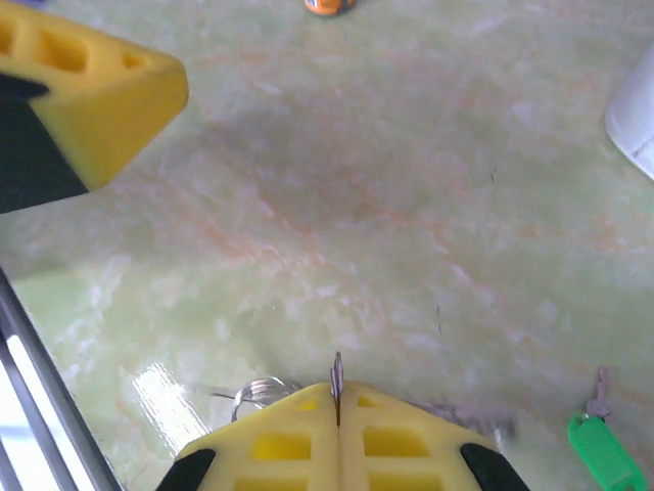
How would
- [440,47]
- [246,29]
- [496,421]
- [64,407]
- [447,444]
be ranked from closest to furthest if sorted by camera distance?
[447,444], [496,421], [64,407], [440,47], [246,29]

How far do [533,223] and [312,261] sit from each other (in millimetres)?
160

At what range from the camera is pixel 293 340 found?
271 millimetres

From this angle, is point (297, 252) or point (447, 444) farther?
point (297, 252)

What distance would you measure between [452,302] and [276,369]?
4.96 inches

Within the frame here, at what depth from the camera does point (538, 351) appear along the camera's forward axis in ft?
0.817

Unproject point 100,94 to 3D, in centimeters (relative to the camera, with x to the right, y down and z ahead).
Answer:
(-5.2, -3.4, 9.0)

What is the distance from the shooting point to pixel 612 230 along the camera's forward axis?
0.891ft

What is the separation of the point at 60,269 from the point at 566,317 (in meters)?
0.374

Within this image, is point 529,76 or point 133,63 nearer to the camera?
point 133,63

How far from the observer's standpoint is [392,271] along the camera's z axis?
0.281 meters

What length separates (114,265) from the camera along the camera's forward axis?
311 millimetres

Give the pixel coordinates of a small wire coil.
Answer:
(255, 392)

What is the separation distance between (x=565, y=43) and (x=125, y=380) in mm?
440

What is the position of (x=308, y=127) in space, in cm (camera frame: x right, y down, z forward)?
(-1.8, -10.1, 33.8)

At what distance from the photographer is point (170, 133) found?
0.355 m

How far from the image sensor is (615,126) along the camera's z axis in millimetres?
290

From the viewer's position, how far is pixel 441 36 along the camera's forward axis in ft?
1.175
